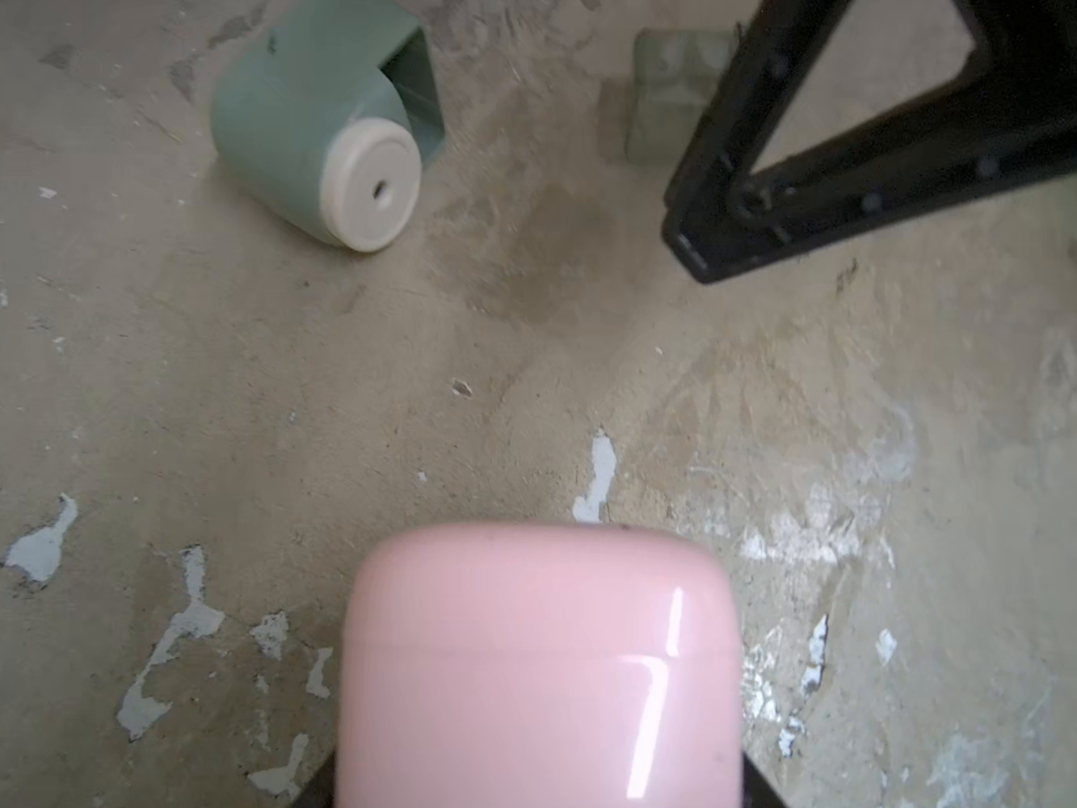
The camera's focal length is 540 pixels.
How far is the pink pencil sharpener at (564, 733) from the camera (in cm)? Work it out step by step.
True size ≈ 5.0 cm
Opposite edges: (338, 733), (741, 733)
Size in pixels = 741 - 338 = 403 px
Distance from the camera = focal length × true size / size in pixels = 540 × 5.0 / 403 = 6.7 cm
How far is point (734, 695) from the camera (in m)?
0.069
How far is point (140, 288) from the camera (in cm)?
24.2
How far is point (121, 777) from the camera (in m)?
0.184
